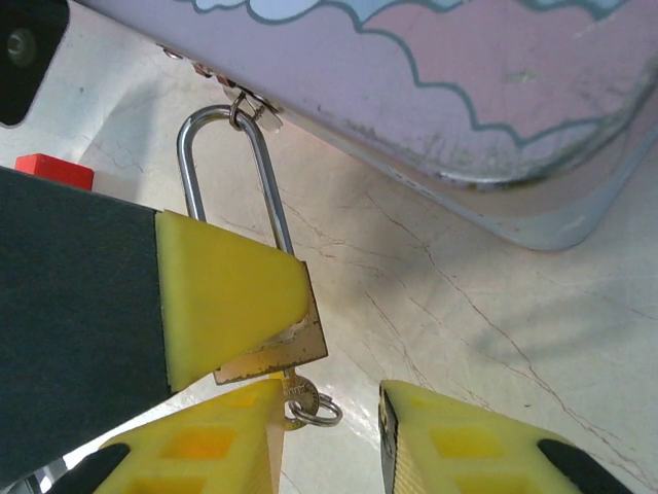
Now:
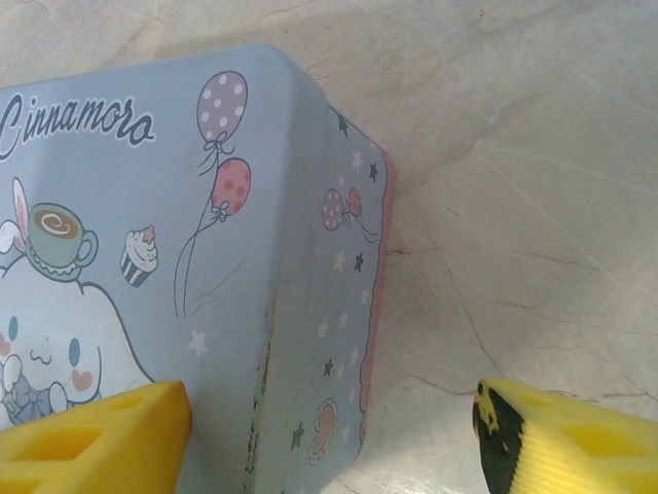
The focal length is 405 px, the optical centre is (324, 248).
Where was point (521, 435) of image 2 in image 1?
on the gripper
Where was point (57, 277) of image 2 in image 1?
out of view
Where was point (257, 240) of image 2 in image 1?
out of view
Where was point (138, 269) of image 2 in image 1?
out of view
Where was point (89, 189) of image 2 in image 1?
out of view
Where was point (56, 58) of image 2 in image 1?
out of view
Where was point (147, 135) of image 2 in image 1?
out of view
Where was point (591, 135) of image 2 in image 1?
out of view
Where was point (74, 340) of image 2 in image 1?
out of view
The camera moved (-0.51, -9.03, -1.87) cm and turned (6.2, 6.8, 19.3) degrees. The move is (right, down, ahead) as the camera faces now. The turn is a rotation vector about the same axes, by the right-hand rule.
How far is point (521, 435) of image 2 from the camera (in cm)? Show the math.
Same point in image 1: it moves with the camera, so can't triangulate
Depth by eye ≈ 7.2 cm
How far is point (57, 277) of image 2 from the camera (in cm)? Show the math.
Same point in image 1: out of view, so can't triangulate
Depth by eye ≈ 11.9 cm
